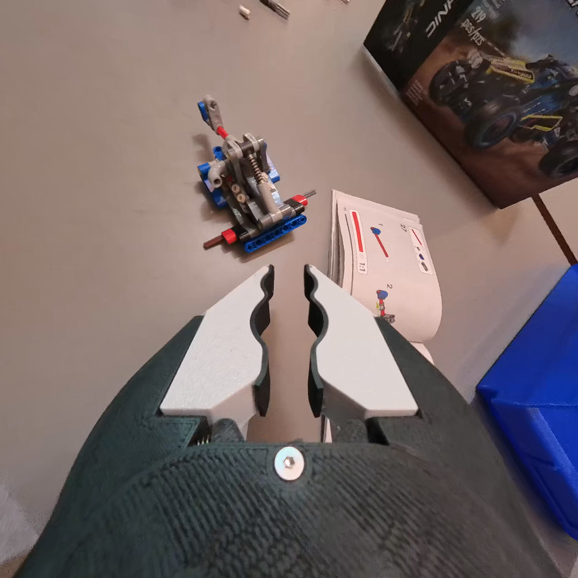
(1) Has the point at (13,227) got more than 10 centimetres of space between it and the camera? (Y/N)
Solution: Y
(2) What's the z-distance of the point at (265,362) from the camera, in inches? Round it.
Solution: I'd estimate 3 inches.
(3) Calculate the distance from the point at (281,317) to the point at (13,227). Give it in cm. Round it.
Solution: It comes to 18 centimetres.
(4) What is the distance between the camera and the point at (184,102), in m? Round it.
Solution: Roughly 0.21 metres from the viewpoint.
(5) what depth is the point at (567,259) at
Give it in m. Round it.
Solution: It's roughly 0.35 metres from the lens.
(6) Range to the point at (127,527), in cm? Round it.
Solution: It's about 4 centimetres away.
